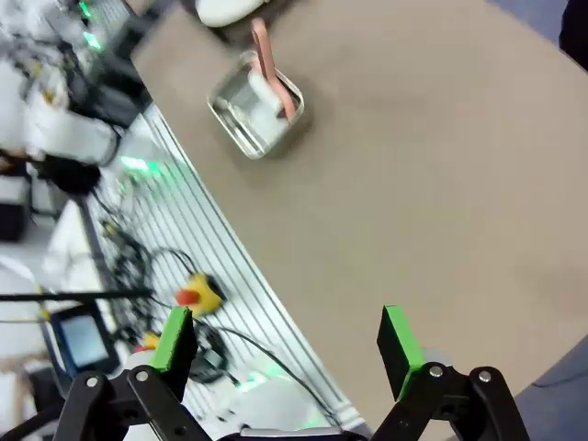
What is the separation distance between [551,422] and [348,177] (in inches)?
52.71

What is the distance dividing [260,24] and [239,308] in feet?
1.87

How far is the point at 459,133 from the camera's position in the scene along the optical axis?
0.41m

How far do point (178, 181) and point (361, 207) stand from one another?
0.58 m

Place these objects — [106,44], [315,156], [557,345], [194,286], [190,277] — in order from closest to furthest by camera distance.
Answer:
[557,345] < [315,156] < [194,286] < [190,277] < [106,44]

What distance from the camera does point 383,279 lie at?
44.4cm

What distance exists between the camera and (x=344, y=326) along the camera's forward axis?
1.514ft

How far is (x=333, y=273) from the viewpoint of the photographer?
479 millimetres

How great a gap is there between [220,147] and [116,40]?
1407 mm

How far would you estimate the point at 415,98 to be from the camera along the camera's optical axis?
1.462 feet

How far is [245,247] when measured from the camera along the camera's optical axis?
1.819ft

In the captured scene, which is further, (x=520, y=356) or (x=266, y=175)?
(x=266, y=175)

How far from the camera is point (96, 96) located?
162.3 centimetres

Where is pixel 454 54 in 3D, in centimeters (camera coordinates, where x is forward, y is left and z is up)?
(42.1, -24.2, 26.0)

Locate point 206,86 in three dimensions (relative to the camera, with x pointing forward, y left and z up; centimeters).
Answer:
(65.6, 18.9, 29.8)

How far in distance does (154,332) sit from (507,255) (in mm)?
851

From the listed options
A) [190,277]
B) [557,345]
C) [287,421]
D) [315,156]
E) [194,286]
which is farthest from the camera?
[190,277]

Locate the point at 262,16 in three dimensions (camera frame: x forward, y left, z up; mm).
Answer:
(607, 68, 440)

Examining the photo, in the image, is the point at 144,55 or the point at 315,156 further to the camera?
the point at 144,55

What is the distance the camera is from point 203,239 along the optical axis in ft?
2.62

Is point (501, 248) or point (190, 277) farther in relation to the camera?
point (190, 277)

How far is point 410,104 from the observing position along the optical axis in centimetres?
44.9

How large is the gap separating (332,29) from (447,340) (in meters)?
0.54
